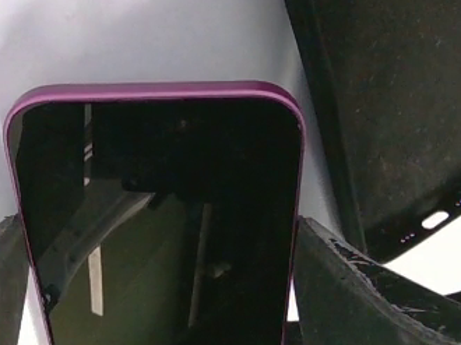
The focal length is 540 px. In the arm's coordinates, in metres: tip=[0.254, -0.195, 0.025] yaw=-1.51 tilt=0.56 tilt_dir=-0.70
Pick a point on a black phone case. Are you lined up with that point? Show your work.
Black phone case: pixel (404, 11)
Where the gripper would land: (160, 219)
Error right in the image: about 0.083 m
Error up in the image: about 0.047 m
Image right, in the arm's axes = (cos(yaw), sin(yaw)) = (cos(-1.51), sin(-1.51)) = (0.061, -0.998)
Image up, in the arm's axes = (-sin(yaw), cos(yaw)) = (0.998, 0.061)
Move = error right * image right + error up * image up = 0.083 * (0.061, -0.998) + 0.047 * (0.998, 0.061) = (0.052, -0.080) m
Target = tip + move = (0.254, -0.195) + (0.052, -0.080) = (0.306, -0.275) m
Distance to move = sqrt(0.052^2 + (-0.080)^2) = 0.095 m
Lined up (within 0.02 m)? 0.095 >= 0.02, so no
